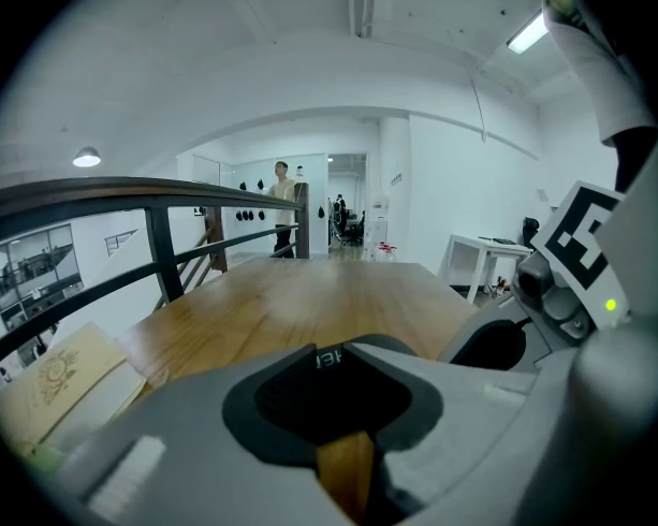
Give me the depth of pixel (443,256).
It's about 1.41m away.
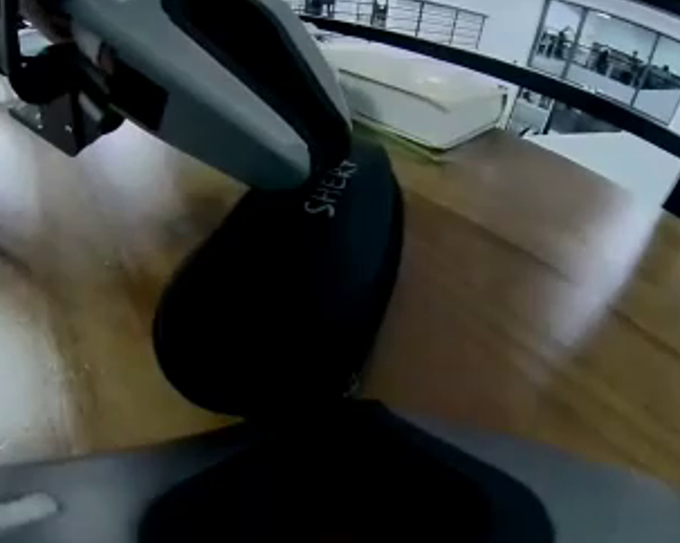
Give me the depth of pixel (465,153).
It's about 0.29m away.
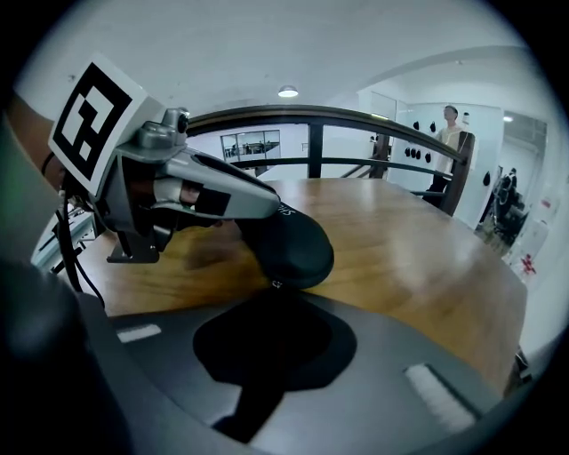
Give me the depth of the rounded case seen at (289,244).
It's about 0.11m away.
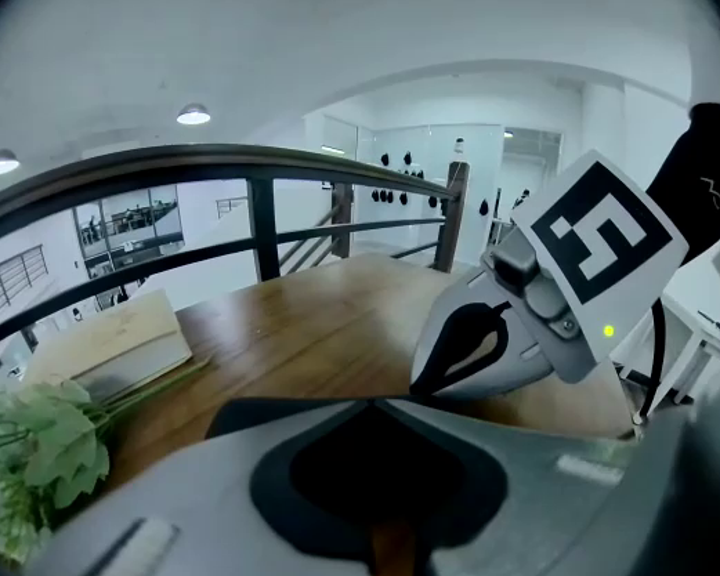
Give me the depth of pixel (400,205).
It's about 3.88m away.
